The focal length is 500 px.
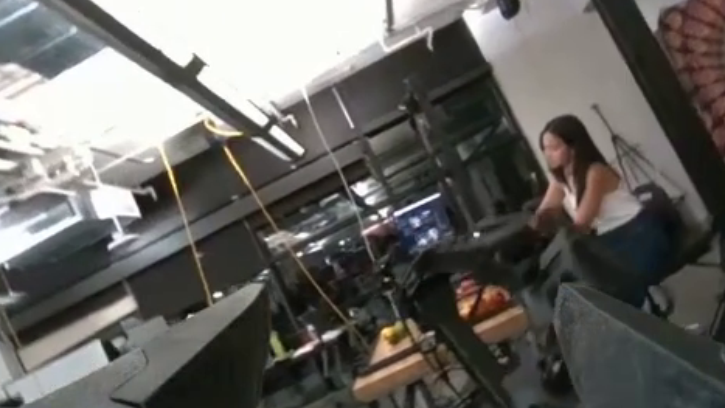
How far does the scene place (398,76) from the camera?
5206 mm

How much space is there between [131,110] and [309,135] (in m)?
1.739

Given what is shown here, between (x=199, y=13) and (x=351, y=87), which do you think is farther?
(x=351, y=87)

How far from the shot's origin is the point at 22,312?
4911 millimetres

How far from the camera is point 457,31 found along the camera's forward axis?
5248 mm

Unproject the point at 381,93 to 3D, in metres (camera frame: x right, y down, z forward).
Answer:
(0.192, -1.123, 5.188)

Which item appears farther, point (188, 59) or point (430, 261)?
point (188, 59)

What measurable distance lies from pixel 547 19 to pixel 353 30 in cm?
204.3

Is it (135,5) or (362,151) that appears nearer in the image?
(135,5)

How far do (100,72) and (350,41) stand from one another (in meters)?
2.126

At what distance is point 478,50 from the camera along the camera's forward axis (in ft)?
17.042

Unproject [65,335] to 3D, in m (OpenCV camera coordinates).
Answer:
(-2.909, 1.296, 4.874)

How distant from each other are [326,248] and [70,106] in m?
2.467

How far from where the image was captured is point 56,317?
490.3 centimetres

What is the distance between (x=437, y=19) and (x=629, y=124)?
2153mm

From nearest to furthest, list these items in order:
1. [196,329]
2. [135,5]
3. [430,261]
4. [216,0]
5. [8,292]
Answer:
[196,329] → [430,261] → [135,5] → [216,0] → [8,292]

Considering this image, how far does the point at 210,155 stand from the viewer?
16.891ft

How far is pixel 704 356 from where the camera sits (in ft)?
0.232

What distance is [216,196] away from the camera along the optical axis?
5.078 meters

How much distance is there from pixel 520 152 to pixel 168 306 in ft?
12.619

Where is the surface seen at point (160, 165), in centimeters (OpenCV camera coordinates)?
(-199.2, -38.0, 498.6)

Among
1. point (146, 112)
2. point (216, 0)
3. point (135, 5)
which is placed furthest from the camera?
point (146, 112)

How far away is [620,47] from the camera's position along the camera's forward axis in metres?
0.671
